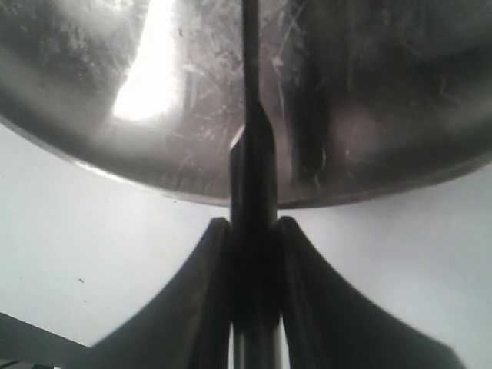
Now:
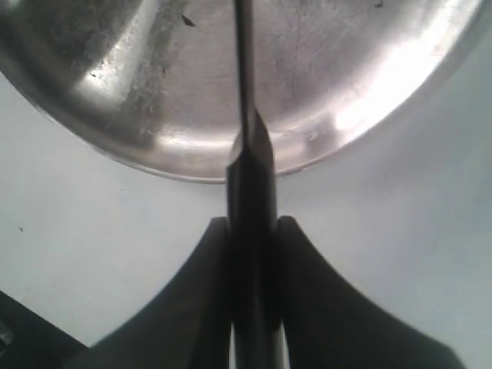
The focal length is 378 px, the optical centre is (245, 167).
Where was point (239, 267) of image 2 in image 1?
on the gripper
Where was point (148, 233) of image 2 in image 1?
hidden
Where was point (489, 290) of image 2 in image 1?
out of view
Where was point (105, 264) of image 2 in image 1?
hidden
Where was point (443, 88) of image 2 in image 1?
out of view
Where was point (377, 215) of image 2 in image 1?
out of view
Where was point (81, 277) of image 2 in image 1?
hidden
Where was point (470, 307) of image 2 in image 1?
out of view
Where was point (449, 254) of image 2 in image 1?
out of view
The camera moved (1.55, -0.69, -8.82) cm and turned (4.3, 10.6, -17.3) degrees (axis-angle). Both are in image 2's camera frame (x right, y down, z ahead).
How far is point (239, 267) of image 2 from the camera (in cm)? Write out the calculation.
Match in image 1: it moves with the camera, so can't triangulate
Estimated depth ≈ 9.6 cm
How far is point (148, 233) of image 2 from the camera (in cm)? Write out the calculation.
Match in image 1: hidden, so can't triangulate
Estimated depth ≈ 23.6 cm
